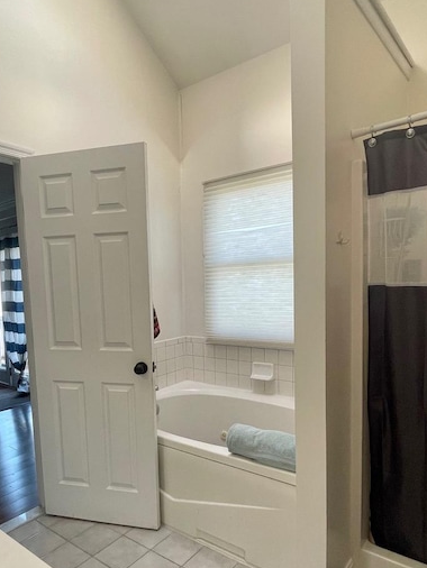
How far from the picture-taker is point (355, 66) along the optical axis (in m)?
1.68

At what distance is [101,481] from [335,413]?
137 centimetres

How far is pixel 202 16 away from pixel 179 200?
3.79 ft

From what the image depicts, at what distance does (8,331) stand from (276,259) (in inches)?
163

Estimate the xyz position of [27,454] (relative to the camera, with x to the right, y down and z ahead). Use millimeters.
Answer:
(-1569, 1443, 3004)

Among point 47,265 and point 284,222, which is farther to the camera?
point 284,222

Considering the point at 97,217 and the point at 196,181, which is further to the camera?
the point at 196,181

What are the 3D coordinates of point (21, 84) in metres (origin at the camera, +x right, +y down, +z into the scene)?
(-1.01, -1.02, 2.15)

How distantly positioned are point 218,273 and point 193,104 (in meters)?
1.30

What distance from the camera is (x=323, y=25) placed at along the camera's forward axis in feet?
4.72

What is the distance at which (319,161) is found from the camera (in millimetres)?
1448

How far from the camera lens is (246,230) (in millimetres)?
2917

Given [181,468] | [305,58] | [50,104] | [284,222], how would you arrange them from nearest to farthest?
[305,58] → [181,468] → [50,104] → [284,222]

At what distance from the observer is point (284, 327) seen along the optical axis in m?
2.70

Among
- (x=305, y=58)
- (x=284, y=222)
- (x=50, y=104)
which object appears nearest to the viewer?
(x=305, y=58)

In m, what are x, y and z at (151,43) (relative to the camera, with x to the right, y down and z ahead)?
(-0.45, -1.65, 2.99)

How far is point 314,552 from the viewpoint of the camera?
56.1 inches

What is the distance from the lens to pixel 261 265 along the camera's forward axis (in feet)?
9.30

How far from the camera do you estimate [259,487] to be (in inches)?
65.7

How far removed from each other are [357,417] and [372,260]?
67 centimetres

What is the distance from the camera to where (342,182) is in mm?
1599

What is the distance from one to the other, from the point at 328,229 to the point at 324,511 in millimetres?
1057

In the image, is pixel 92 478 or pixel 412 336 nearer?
pixel 412 336
